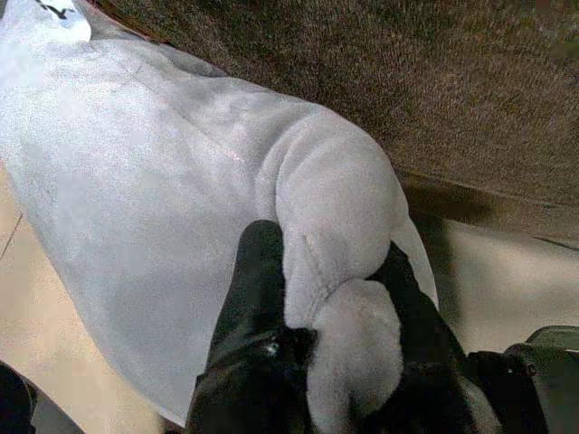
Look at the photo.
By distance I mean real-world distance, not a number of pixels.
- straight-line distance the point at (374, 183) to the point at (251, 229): 3.2 cm
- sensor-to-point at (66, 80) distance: 14.7 cm
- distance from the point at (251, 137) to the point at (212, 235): 3.1 cm
